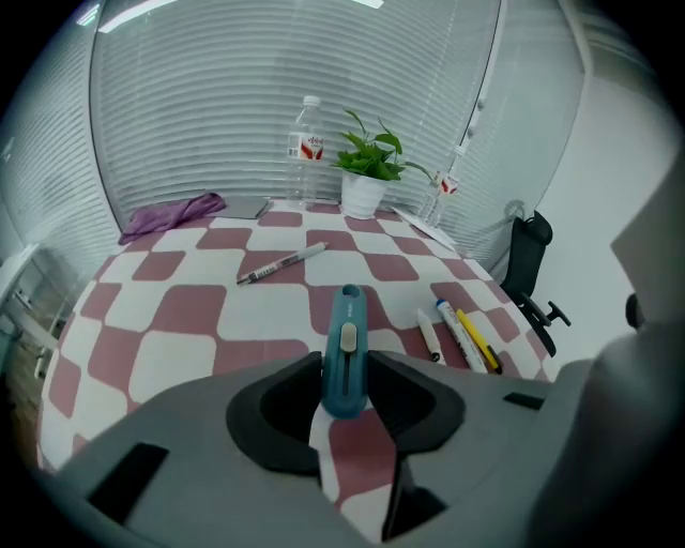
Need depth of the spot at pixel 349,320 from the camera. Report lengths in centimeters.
The depth is 11.9 centimeters.
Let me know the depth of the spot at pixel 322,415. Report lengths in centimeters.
9.9 centimeters.
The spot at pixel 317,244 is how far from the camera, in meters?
About 0.242 meters.
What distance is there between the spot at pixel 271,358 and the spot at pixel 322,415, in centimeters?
Straight line: 6.4 centimeters.
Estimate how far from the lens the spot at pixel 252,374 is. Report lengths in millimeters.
Close to 64 millimeters.
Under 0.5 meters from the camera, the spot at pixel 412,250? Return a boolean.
True
